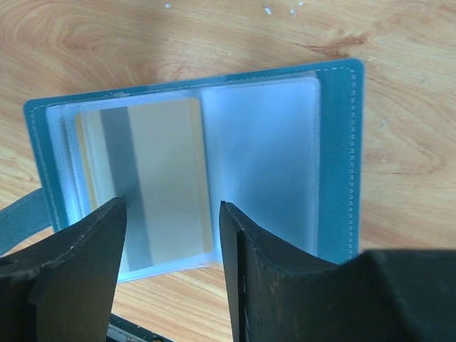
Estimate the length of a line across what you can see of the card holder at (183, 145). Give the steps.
True size ≈ 14.8 cm
Edge pixels: (47, 198), (358, 158)
Size in pixels = √((358 - 47)² + (198 - 158)²) = 314 px
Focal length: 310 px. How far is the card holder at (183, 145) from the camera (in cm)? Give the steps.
Depth = focal length · true size / size in pixels = 310 · 14.8 / 314 = 14.6 cm
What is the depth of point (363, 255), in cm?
3.5
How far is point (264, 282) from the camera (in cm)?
6.0
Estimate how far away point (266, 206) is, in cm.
15.4
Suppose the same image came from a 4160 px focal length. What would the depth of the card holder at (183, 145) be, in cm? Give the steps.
Depth = focal length · true size / size in pixels = 4160 · 14.8 / 314 = 196.1 cm
